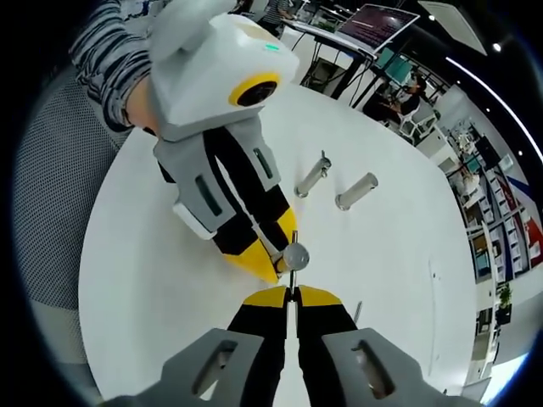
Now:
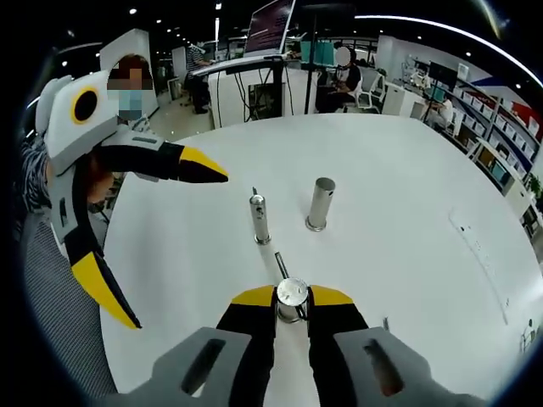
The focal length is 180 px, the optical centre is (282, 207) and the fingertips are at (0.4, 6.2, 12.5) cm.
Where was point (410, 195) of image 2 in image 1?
[412, 226]
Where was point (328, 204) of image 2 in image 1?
[364, 195]
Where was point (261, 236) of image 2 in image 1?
[304, 189]
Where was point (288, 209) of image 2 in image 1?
[327, 181]
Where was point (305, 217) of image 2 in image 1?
[336, 194]
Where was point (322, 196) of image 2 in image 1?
[364, 186]
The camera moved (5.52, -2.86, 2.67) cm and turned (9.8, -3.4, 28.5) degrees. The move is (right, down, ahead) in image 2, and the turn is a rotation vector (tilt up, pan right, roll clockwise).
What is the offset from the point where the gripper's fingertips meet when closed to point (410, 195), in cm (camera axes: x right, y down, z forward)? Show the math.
Same point in image 1: (412, 226)
Lens distortion: too large to triangulate
Estimated depth ≈ 25.6 cm
Right of the camera ≈ 22.3 cm
Down from the camera ≈ -2.1 cm
From the fingertips = (right, down, depth) - fingertips = (22.3, -2.1, 25.6) - (0.4, 6.2, 12.5) = (21.9, -8.3, 13.1) cm
Between the fingers? no
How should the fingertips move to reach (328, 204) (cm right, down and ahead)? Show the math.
Same point in image 1: (364, 195)
Lens distortion: too large to triangulate
Estimated depth ≈ 18.0 cm
Right of the camera = (x - centre x) * depth / focal length = (328 - 282) * 18.0 / 180 = 4.6 cm
Down from the camera = (y - centre y) * depth / focal length = (204 - 207) * 18.0 / 180 = -0.3 cm
From the fingertips = (right, down, depth) - fingertips = (4.6, -0.3, 18.0) - (0.4, 6.2, 12.5) = (4.2, -6.5, 5.5) cm
Between the fingers? no
